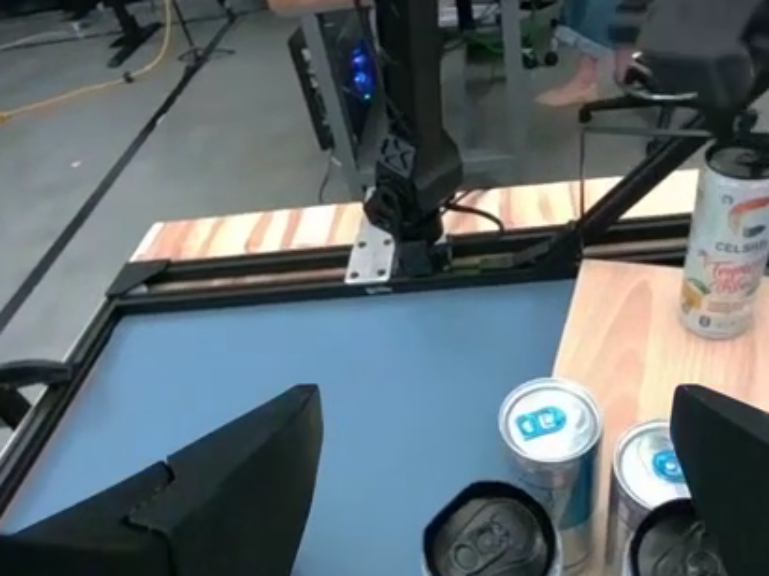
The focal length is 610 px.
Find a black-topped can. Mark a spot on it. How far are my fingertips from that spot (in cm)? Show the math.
Where the fingertips would meet: pixel (498, 410), depth ≈ 11.0 cm
Black-topped can: pixel (493, 543), depth ≈ 24.2 cm
Ahead = object depth - fingertip depth = 24.2 - 11.0 = 13.2 cm
Right of the fingertips ≈ 1.0 cm
Down from the fingertips ≈ 7.7 cm
Total distance = √(ahead² + right² + down²) = √(13.2² + 1.0² + 7.7²) = 15.3 cm
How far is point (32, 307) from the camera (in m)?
2.182
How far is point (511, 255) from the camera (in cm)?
69.5
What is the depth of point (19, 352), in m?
2.004
